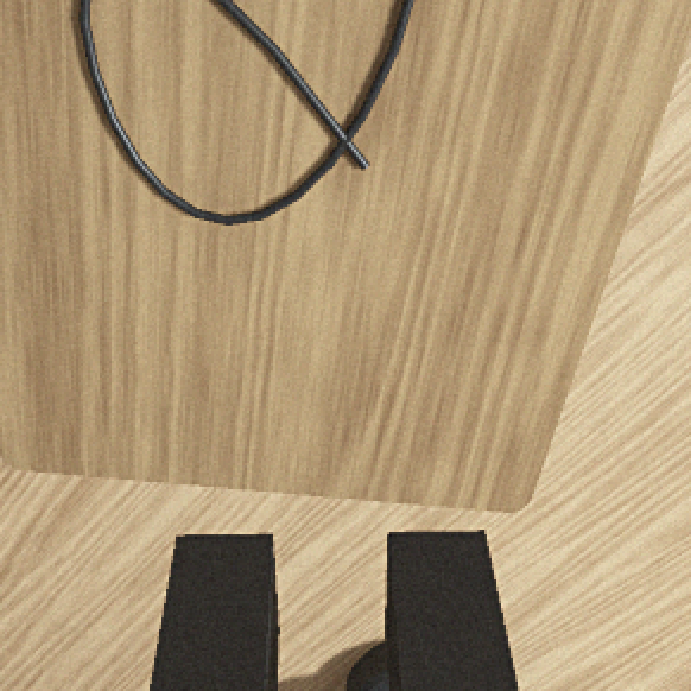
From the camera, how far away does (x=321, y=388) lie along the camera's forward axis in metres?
0.378

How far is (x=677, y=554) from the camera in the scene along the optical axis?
437mm

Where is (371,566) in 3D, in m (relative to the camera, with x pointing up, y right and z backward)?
(-0.106, 0.012, -0.434)

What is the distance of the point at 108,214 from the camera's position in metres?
0.335

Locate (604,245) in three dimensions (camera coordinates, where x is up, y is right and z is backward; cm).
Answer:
(3.7, 9.6, -35.0)

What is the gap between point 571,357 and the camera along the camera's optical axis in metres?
0.375

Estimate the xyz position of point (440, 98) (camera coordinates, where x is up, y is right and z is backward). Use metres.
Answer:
(0.083, 0.032, -0.318)

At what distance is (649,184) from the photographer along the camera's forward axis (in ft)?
1.110

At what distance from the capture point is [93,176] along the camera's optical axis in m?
0.327

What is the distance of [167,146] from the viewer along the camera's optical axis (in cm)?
32.3

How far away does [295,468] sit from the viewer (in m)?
0.400

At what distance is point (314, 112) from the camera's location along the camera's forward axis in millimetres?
319
